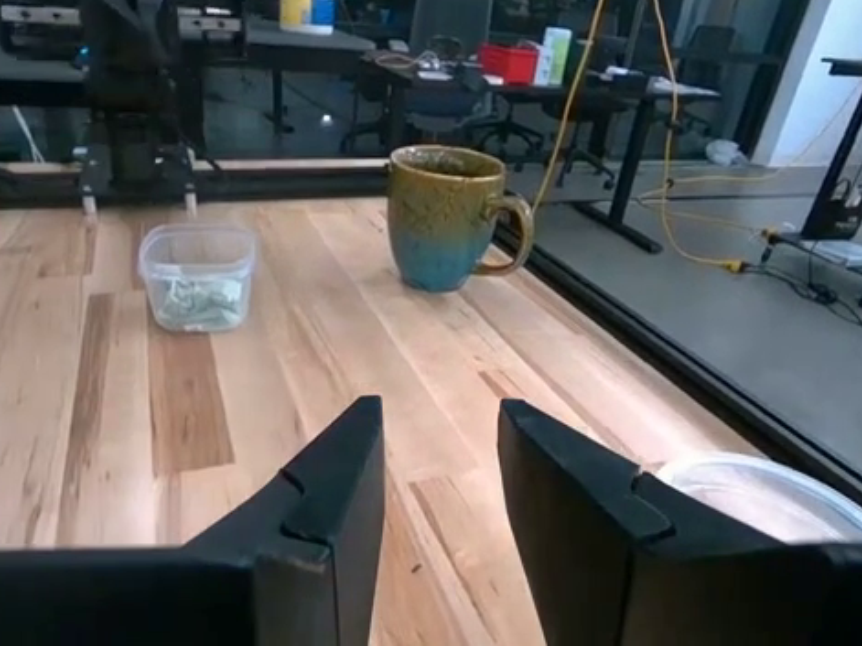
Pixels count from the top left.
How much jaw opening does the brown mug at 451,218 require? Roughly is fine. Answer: 12 cm
